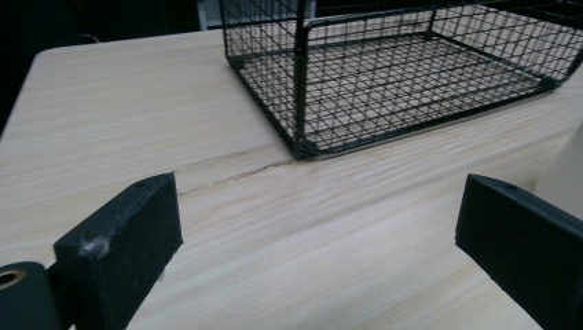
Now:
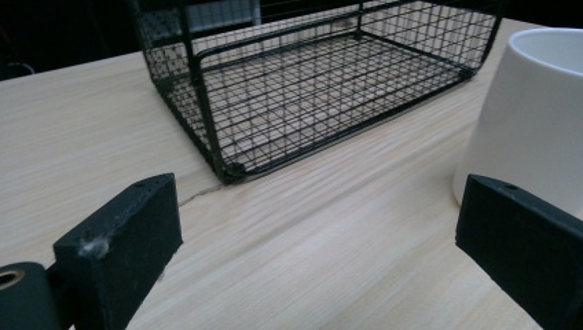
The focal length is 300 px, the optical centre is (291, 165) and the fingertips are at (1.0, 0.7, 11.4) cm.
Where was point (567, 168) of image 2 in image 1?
out of view
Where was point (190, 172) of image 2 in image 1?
[262, 144]
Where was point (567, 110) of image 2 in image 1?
out of view
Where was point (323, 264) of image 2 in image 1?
[396, 247]
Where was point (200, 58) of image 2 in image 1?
[309, 28]
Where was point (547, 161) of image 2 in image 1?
out of view
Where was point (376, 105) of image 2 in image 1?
[449, 104]
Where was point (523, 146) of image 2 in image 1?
out of view
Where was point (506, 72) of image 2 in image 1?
out of view
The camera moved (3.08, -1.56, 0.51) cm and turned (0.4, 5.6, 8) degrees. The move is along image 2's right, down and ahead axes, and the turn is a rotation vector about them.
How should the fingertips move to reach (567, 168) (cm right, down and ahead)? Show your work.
Match in image 1: out of view, so can't triangulate
Depth ≈ 14.0 cm
Right of the camera = (x − centre x) × depth / focal length = (567 − 291) × 14.0 / 300 = 12.9 cm
Down from the camera = (y − centre y) × depth / focal length = (168 − 165) × 14.0 / 300 = 0.1 cm
From the fingertips = (right, down, depth) − fingertips = (12.9, 0.1, 14.0) − (1.0, 0.7, 11.4) = (11.9, -0.6, 2.6) cm
Between the fingers? no
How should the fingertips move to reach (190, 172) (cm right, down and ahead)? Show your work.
Match in image 1: (262, 144)
Lens distortion: small
Without the rotation = (262, 144) rotated by (-0.4, -5.6, -8) degrees = (230, 152)
Disparity in x = 230 − 190 = 40 px
Pixels from centre = 230 − 291 = -61 px
Depth = (focal length × move right − pixels from centre × move ahead) / disparity = (300 × 3.08 − (-61) × 0.51) / 40 = (924 − (-31.11)) / 40 = 955.11 / 40 = 23.9 cm
Right of the camera = (x − centre x) × depth / focal length = (190 − 291) × 23.9 / 300 = -8.0 cm
Down from the camera = (y − centre y) × depth / focal length = (172 − 165) × 23.9 / 300 = 0.6 cm
From the fingertips = (right, down, depth) − fingertips = (-8.0, 0.6, 23.9) − (1.0, 0.7, 11.4) = (-9.0, -0.1, 12.5) cm
Between the fingers? no
